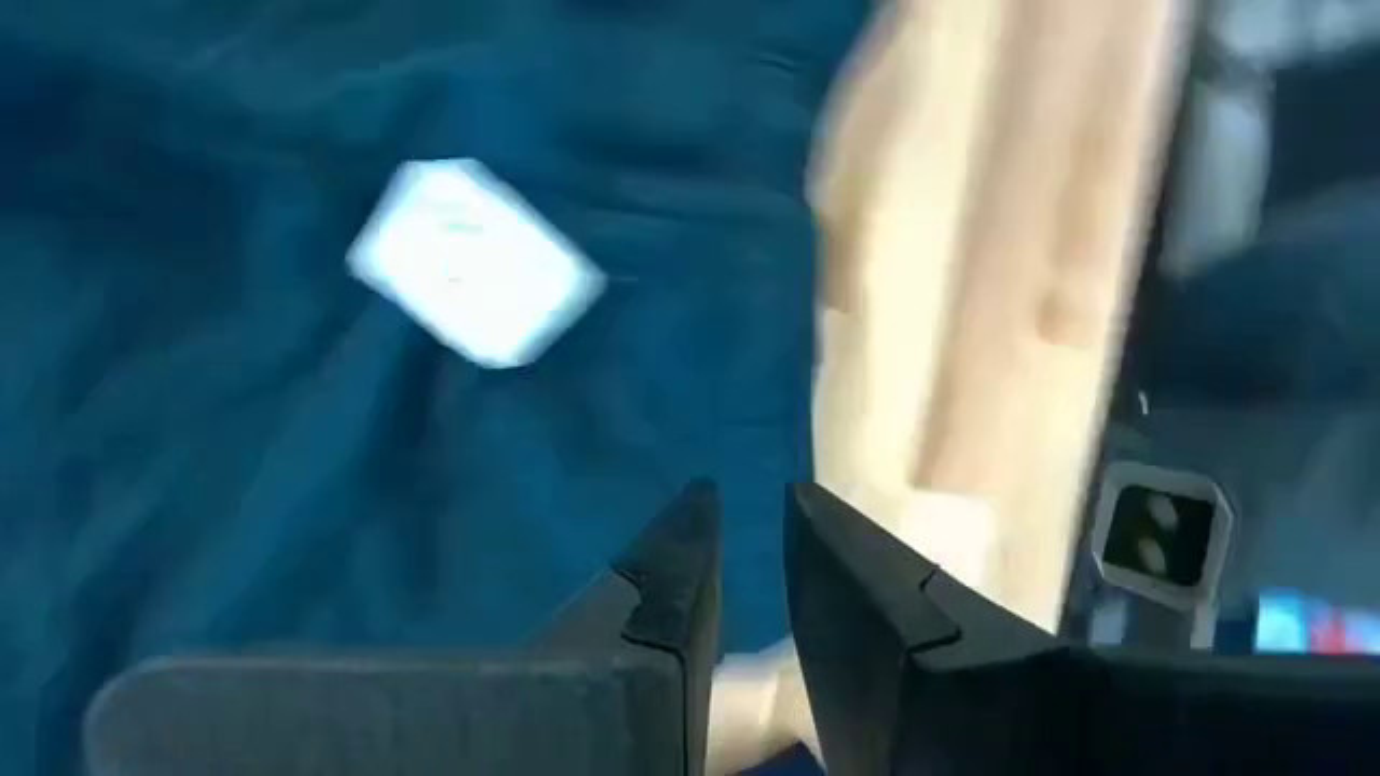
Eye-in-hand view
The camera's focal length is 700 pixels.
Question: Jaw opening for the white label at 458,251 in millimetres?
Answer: 59 mm

